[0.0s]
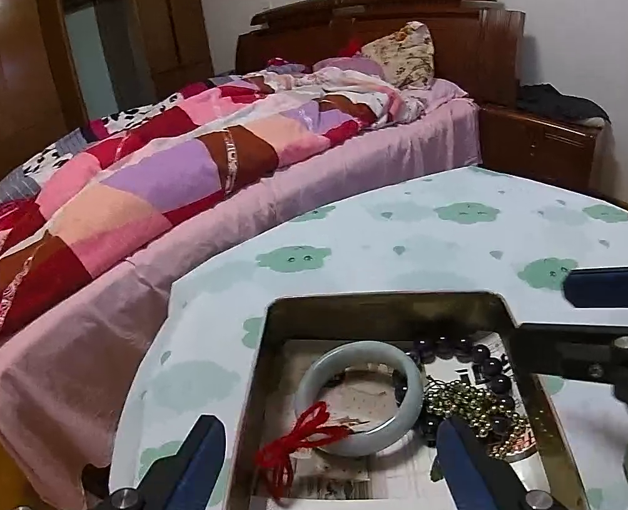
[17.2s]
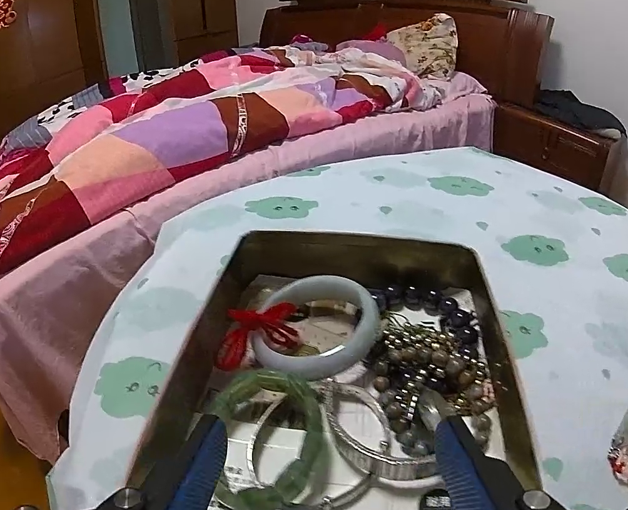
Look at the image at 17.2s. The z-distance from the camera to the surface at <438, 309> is 23.4 cm.
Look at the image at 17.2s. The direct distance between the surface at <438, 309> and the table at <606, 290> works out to 15.9 cm.
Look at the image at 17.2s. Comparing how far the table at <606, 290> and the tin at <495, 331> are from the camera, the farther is the table.
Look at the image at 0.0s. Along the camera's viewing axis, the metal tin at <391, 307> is 23.3 cm out.
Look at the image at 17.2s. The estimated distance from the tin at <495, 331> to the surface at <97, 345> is 26.3 cm.
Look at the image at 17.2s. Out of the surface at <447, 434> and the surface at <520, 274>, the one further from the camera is the surface at <520, 274>.
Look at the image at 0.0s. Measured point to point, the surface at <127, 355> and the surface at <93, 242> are 23.9 cm apart.
